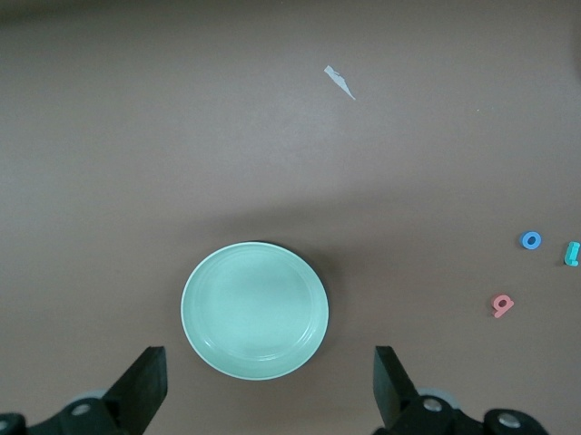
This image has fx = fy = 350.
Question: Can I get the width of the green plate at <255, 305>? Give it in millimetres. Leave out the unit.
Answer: 197

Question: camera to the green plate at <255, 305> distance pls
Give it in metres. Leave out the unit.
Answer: 0.490

